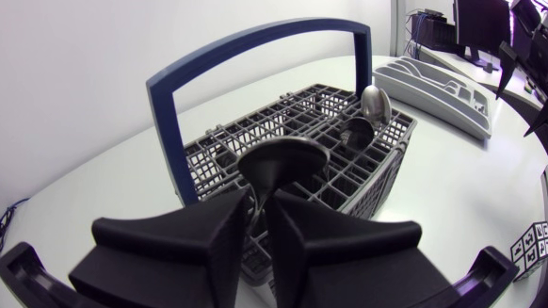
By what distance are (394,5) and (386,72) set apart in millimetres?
489

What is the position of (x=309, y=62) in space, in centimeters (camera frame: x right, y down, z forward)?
(14.7, -36.2, 79.1)

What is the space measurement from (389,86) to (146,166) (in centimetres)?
57.7

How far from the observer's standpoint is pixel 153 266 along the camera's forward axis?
1.42 inches

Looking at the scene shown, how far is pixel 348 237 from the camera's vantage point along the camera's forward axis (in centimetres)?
4.3

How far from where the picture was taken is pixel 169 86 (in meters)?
0.085

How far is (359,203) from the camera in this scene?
0.142m

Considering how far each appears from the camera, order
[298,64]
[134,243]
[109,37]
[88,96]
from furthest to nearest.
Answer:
[298,64]
[88,96]
[109,37]
[134,243]

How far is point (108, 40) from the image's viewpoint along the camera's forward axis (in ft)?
1.059

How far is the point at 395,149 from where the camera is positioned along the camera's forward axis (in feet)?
0.521

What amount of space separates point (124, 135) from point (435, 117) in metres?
0.776

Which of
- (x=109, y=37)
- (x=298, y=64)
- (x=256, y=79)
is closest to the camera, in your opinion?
(x=109, y=37)

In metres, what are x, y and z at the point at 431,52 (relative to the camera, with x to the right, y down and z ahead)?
(0.948, -0.562, 0.894)

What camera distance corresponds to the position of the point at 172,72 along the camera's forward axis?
0.272 ft

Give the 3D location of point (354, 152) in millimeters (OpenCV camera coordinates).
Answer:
(63, -1, 159)

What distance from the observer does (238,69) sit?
1.969ft

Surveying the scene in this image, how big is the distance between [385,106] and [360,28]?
7.8 cm

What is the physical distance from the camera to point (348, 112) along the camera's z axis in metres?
0.208

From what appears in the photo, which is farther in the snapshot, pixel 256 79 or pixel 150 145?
pixel 256 79

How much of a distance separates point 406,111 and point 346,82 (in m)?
0.210

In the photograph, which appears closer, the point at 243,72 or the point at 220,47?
the point at 220,47

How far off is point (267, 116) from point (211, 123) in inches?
11.03

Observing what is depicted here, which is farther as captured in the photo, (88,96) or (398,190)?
(88,96)
